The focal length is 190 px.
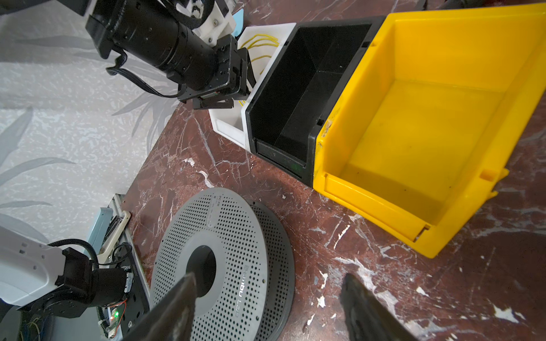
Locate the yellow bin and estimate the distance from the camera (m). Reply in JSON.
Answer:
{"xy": [414, 133], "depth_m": 0.211}

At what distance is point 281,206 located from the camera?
0.922 feet

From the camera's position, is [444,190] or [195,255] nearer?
[444,190]

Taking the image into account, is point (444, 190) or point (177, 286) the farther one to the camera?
point (444, 190)

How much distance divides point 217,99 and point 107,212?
0.436 m

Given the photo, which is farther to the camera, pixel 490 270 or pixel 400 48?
pixel 400 48

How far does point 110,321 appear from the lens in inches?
15.92

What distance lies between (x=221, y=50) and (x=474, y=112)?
0.286 metres

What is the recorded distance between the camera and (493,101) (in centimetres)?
18.2

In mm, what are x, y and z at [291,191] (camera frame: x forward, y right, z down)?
(280, 37, 27)

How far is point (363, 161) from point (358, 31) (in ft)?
0.453

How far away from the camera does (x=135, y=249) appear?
457mm

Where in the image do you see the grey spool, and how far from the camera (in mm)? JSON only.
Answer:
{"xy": [236, 236], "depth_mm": 225}

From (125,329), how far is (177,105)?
524mm

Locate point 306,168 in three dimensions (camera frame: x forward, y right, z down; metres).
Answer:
(0.219, 0.045, -0.003)

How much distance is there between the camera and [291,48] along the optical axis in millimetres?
268

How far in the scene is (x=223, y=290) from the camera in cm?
21.0

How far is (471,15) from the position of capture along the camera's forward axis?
151mm

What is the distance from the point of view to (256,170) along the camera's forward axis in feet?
1.086
